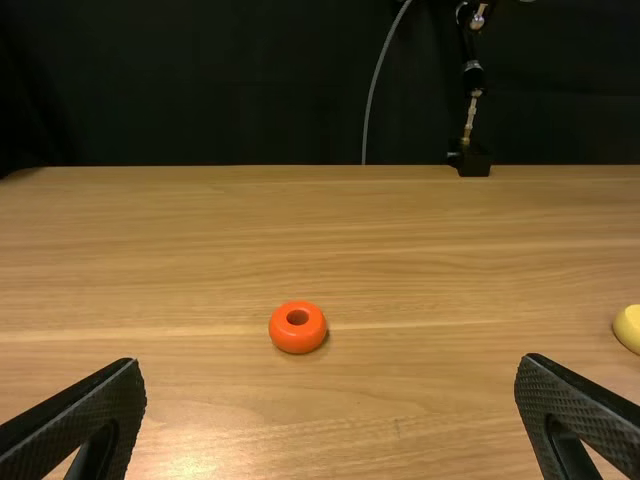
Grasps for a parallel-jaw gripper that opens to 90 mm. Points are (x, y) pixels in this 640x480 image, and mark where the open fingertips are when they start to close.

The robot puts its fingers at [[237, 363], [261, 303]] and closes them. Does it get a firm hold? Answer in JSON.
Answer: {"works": false, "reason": "misses"}

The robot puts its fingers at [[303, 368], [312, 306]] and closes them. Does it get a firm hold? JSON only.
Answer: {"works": true}

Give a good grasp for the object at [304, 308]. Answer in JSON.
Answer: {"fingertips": [[255, 335], [338, 332]]}

